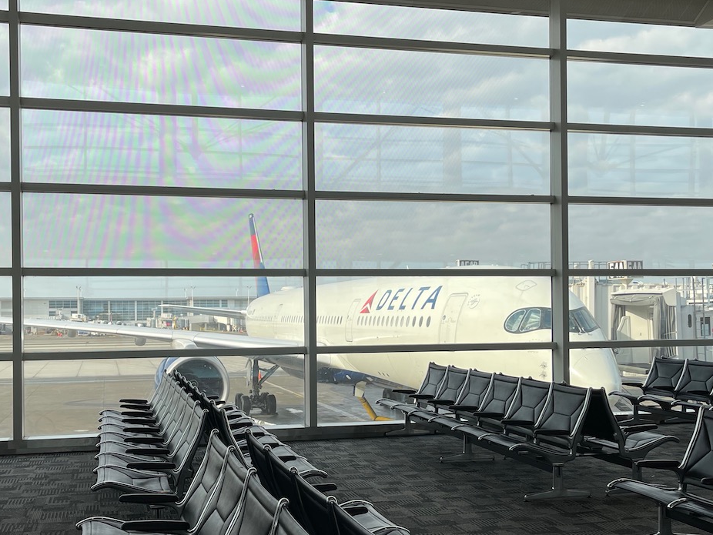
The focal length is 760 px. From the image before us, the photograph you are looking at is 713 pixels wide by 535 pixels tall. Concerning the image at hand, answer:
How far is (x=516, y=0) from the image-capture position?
906 centimetres

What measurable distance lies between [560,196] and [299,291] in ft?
10.5

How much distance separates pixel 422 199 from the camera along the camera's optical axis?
335 inches

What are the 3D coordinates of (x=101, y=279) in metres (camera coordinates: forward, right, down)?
(7.59, -2.57, 0.12)

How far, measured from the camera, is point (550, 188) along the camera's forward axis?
29.3 ft

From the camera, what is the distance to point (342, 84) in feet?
27.5

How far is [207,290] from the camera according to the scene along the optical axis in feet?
25.9

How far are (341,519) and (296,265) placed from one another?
598 centimetres

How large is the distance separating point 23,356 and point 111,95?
275 centimetres

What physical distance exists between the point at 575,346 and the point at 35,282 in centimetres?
592

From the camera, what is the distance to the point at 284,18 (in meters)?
8.31

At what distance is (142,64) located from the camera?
25.9ft

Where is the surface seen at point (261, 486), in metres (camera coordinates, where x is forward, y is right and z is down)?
(2.31, -0.29, 0.68)

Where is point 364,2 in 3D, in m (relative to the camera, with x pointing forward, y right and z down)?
(8.64, 0.08, -2.91)

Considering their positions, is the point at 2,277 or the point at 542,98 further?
the point at 542,98

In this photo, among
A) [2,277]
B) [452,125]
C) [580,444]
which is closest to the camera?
[580,444]

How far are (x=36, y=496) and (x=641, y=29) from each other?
27.5 feet

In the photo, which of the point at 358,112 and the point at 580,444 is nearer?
the point at 580,444

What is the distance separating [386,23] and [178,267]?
11.6 ft

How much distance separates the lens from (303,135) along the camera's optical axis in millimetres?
8233

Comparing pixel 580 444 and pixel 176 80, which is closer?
pixel 580 444

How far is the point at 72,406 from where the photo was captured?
294 inches

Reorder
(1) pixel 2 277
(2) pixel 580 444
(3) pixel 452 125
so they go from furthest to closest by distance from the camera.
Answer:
(3) pixel 452 125 > (1) pixel 2 277 > (2) pixel 580 444
